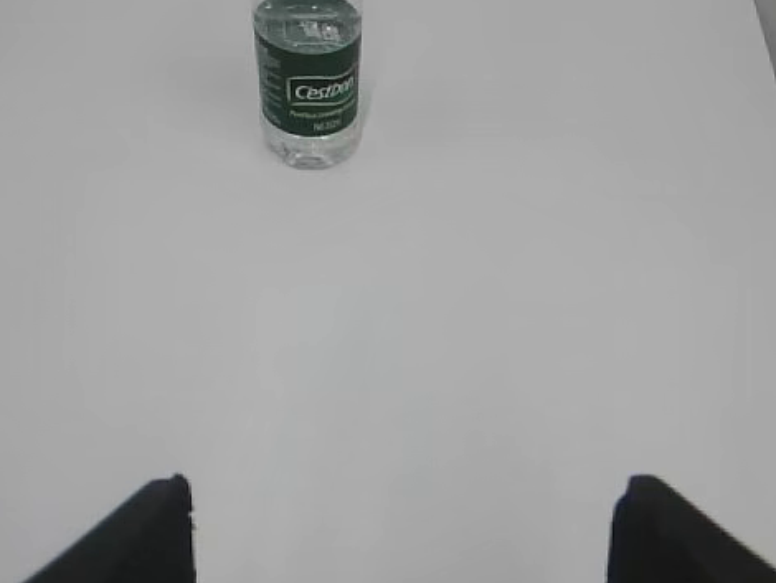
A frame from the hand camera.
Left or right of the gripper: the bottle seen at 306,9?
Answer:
Left
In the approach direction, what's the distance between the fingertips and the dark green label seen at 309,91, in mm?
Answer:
359mm
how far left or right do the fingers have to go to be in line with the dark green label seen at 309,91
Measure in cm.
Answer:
Left by 4.2cm
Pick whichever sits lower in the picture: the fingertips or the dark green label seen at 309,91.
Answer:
The fingertips
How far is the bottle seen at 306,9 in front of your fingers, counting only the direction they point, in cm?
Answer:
34.4cm
